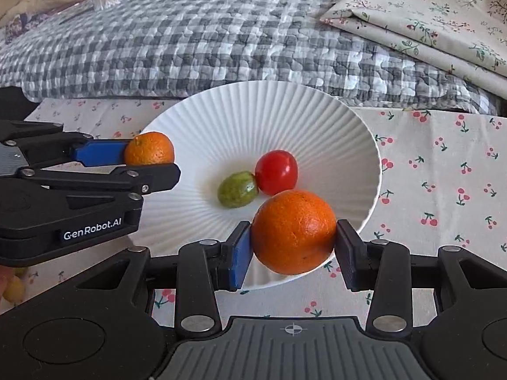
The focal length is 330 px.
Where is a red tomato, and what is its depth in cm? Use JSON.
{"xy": [276, 172], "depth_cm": 25.6}
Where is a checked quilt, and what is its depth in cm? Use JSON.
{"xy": [206, 43], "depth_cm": 38.8}
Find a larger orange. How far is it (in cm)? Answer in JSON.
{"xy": [294, 232], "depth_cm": 12.1}
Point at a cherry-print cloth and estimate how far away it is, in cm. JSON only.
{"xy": [491, 179], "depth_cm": 26.5}
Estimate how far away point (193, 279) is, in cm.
7.3
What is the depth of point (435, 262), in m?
0.087
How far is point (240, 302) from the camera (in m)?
0.214
